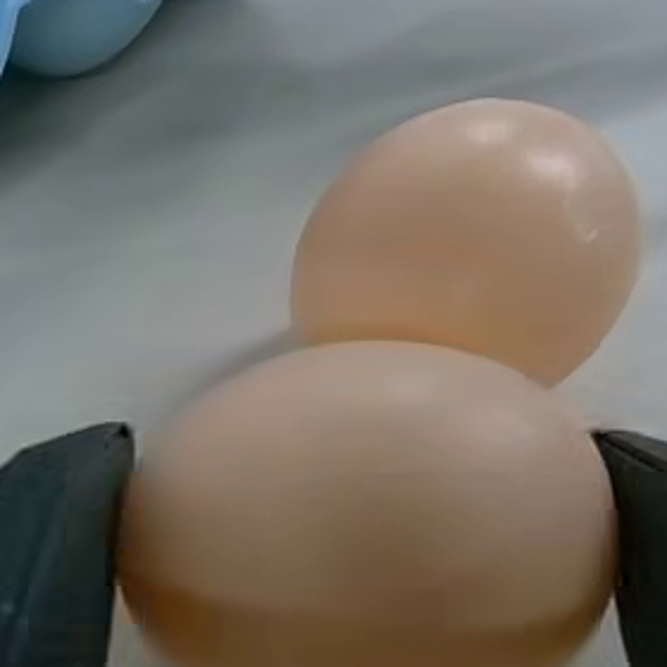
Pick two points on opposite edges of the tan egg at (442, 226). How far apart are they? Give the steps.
True size ≈ 4.1 cm
Opposite edges: (319, 205), (636, 260)
Size in pixels = sqrt((636 - 319)^2 + (260 - 205)^2) = 322 px
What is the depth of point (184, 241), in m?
0.153
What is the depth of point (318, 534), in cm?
8.2
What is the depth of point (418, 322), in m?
0.112
